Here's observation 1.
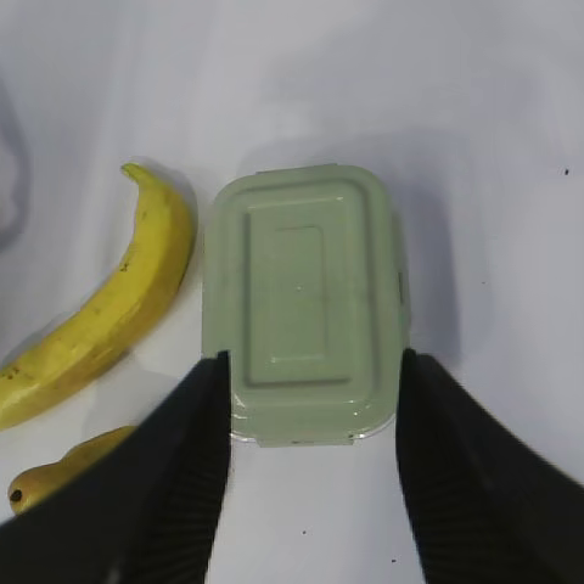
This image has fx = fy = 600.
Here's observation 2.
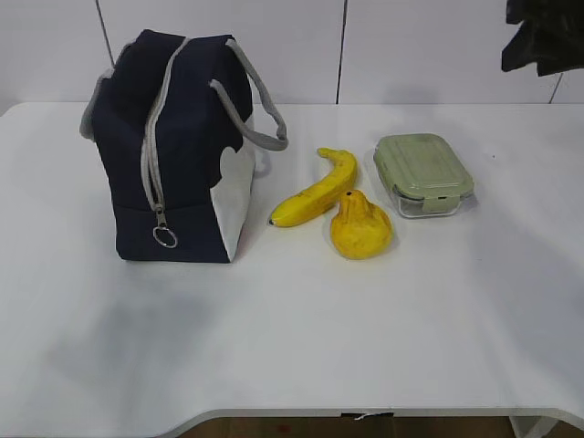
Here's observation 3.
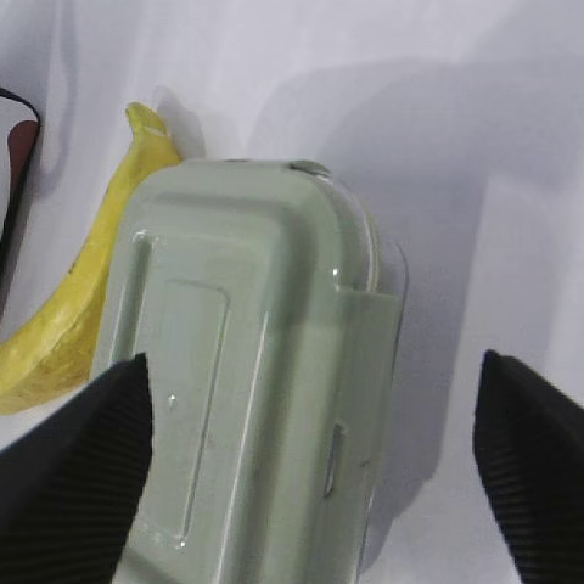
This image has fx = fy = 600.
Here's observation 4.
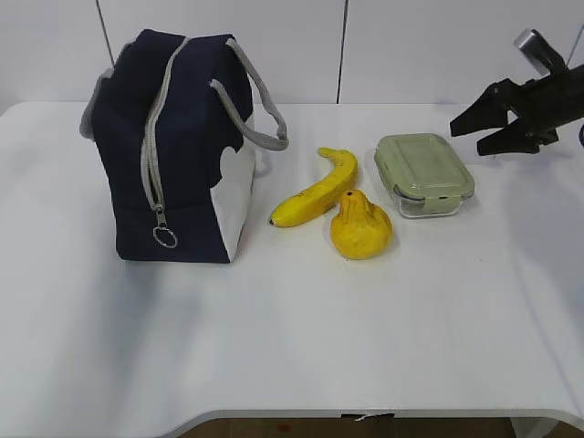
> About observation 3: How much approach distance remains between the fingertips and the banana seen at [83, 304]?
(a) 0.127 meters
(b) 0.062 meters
a
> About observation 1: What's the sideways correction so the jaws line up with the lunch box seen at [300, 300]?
left: 0.003 meters
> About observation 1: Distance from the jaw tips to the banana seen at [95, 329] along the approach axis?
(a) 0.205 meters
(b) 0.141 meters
a
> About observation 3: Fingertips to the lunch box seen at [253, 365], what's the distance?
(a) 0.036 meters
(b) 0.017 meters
a
